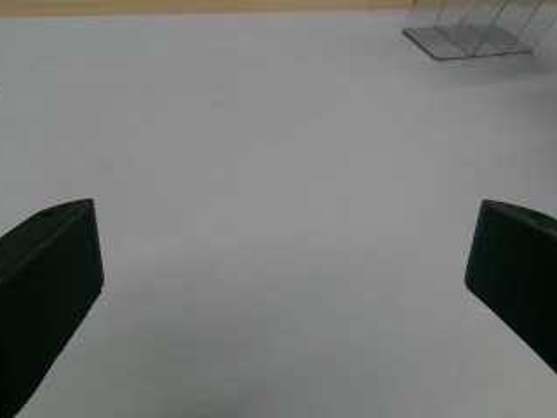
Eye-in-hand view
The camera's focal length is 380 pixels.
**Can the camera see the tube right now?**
Nope.

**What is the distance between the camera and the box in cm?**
The box sits about 34.2 cm away.

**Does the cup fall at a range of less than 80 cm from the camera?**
No cup in view, so I can't say.

